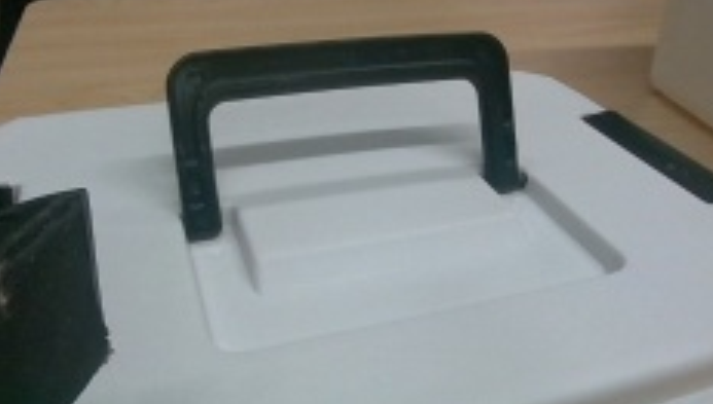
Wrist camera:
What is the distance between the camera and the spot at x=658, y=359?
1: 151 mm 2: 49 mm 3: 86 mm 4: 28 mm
1
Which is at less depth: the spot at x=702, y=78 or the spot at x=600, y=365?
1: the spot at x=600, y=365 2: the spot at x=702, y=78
1
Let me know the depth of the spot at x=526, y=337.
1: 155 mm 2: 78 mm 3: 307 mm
1
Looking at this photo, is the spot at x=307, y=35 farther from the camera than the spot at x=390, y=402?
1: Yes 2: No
1
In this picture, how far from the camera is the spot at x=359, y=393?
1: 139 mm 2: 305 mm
1
